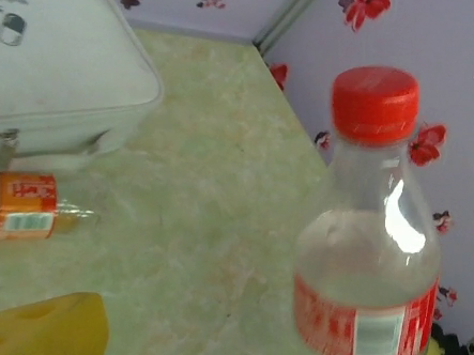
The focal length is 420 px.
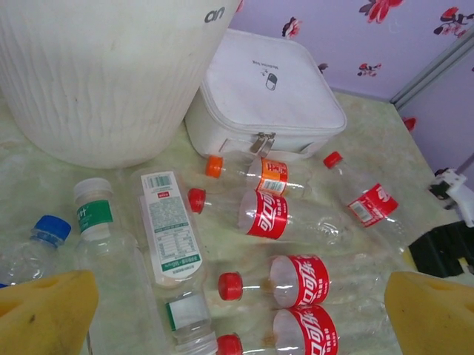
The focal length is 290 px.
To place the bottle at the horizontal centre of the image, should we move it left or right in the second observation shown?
right
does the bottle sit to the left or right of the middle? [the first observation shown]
right
